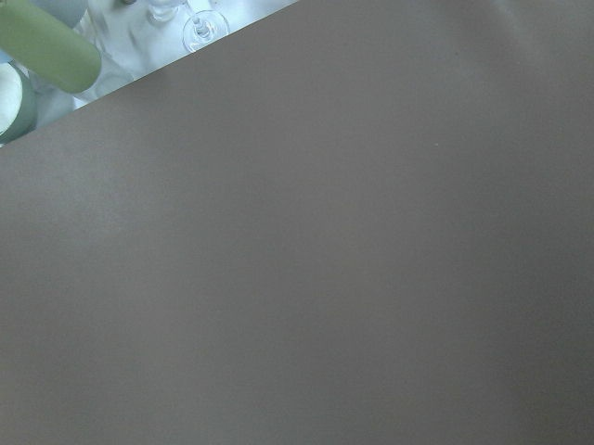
Report the depth value at point <30, 98>. [m] 0.624 m
How far from the camera would you say point <434, 371> is (m)? 0.427 m
Report the depth value at point <360, 189>. [m] 0.455 m
